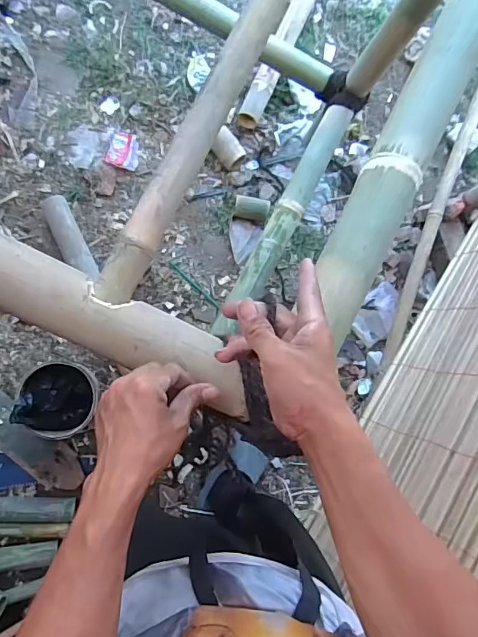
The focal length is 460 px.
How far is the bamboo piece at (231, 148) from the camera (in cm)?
136.0
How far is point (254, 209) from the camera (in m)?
1.358
